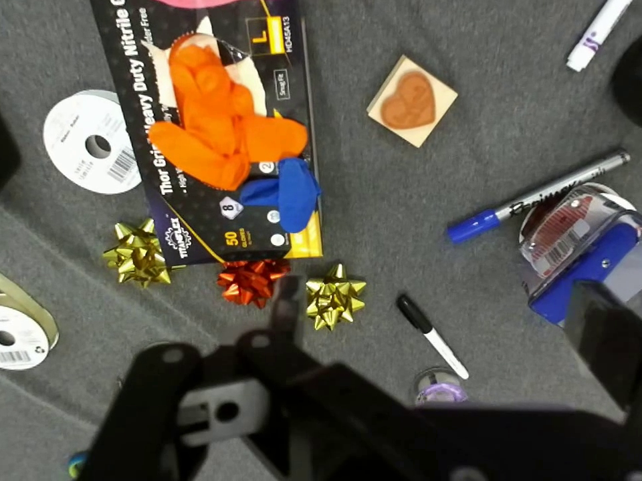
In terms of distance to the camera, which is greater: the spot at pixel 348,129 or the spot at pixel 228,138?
The spot at pixel 348,129.
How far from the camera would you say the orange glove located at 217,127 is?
33.0cm.
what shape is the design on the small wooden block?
It's a heart.
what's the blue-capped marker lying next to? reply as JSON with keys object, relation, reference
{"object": "blue-capped marker", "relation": "next to", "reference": "blue and clear tape dispenser"}
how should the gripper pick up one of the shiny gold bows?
Grip it lightly and low near its base so the loops don't get crushed.
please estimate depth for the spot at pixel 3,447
61.0cm.
